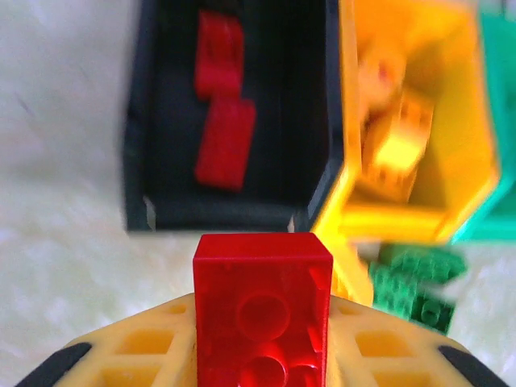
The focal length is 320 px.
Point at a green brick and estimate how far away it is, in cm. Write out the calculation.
Location: (436, 265)
Endpoints: (379, 257), (466, 269)
Size in the image = sqrt((466 - 379)^2 + (269 - 257)^2) = 88 px
Physical size: about 7.0 cm
Distance = focal length * physical size / size in the image = 320 * 7.0 / 88 = 25.5 cm
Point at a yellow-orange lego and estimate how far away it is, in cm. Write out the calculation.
Location: (398, 135)
Endpoints: (371, 122), (427, 140)
Size in the image = sqrt((427 - 371)^2 + (140 - 122)^2) = 59 px
Physical size: about 4.3 cm
Distance = focal length * physical size / size in the image = 320 * 4.3 / 59 = 23.3 cm
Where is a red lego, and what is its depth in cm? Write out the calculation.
Location: (262, 284)
Endpoints: (196, 310), (328, 310)
Size in the image = 328 - 196 = 132 px
Physical size: about 2.9 cm
Distance = focal length * physical size / size in the image = 320 * 2.9 / 132 = 7.0 cm
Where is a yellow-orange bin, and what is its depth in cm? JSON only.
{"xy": [436, 32], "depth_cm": 25.4}
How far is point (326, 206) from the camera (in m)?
0.201
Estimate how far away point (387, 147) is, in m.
0.227
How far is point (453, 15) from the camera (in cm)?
23.8
